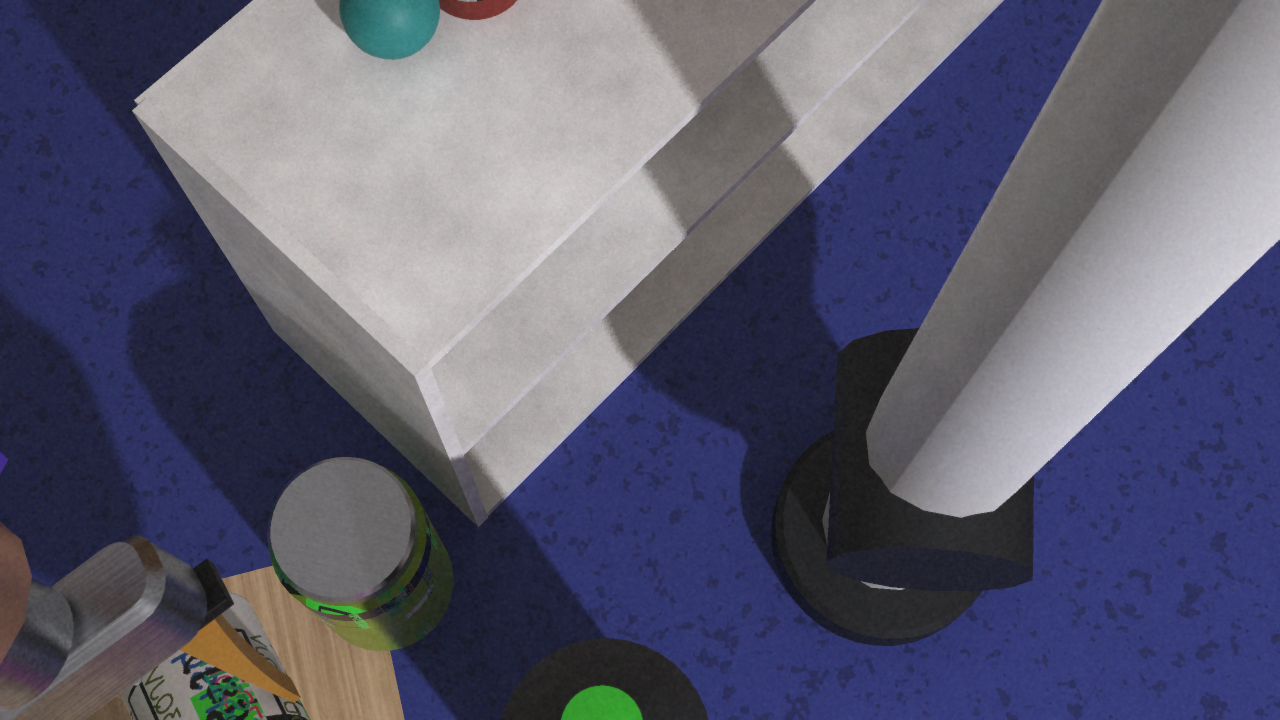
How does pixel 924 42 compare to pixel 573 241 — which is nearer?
pixel 573 241

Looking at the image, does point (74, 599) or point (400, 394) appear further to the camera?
point (400, 394)

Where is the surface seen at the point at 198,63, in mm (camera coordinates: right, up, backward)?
(-194, 130, -670)

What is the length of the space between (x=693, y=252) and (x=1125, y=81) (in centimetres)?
58.7

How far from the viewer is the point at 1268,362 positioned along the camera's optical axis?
92.5 cm

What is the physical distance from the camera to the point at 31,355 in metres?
0.920

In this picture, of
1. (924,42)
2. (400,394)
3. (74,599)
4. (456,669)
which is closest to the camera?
(74,599)

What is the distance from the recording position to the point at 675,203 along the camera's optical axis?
798mm

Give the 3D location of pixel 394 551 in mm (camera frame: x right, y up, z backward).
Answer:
(-118, -92, -732)

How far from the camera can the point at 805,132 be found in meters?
0.964

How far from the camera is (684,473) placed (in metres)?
0.899

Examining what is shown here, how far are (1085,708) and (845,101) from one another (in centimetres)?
39.7

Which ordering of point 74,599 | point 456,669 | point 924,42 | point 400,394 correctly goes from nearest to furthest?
point 74,599, point 400,394, point 456,669, point 924,42

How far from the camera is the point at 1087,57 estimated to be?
0.376 meters

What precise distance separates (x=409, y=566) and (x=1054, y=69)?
1.764 ft

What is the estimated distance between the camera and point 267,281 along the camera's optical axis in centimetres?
75.9

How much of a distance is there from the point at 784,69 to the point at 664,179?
9.3cm

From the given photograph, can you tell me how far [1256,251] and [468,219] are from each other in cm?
34.3

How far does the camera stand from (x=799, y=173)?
0.954m

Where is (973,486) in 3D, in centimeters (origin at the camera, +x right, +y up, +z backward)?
(13.7, -5.2, -62.5)

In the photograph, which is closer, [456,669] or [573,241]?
[573,241]

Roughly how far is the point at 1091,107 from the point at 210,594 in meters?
0.364

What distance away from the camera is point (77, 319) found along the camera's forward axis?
928 mm
